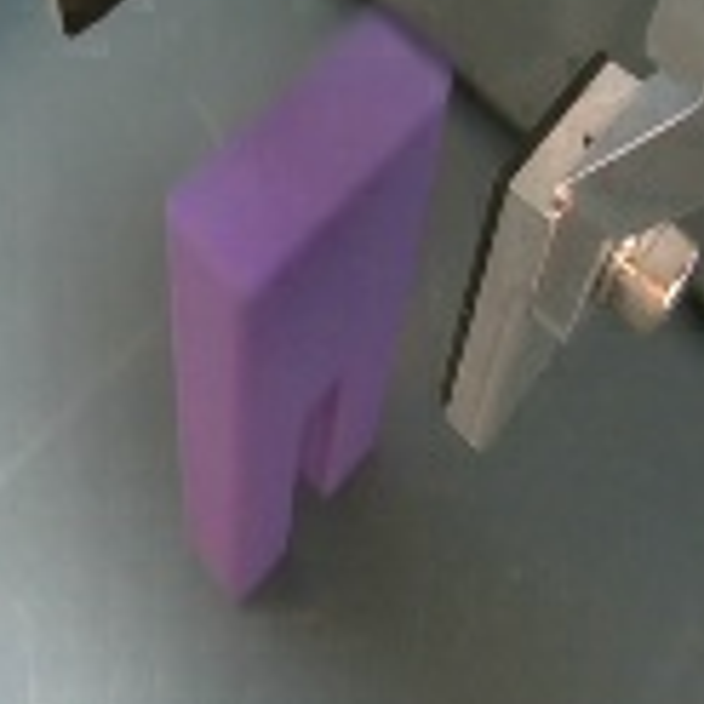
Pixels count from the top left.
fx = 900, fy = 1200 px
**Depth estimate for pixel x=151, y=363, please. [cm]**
25

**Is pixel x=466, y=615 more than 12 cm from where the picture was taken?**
Yes

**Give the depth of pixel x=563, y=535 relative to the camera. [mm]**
242

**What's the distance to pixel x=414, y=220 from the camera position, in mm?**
180

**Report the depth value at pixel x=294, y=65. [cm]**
30

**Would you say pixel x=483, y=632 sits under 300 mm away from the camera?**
Yes

